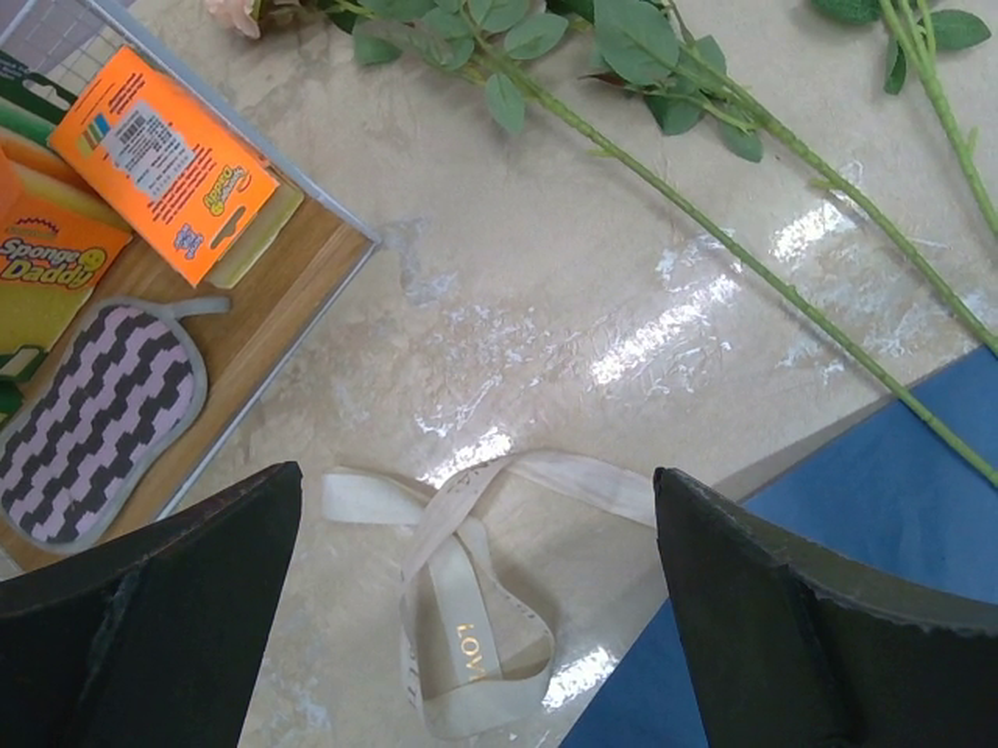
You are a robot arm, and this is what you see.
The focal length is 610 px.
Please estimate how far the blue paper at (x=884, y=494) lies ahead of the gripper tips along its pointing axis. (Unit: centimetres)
Approx. 7.5 cm
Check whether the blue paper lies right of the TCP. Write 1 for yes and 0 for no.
1
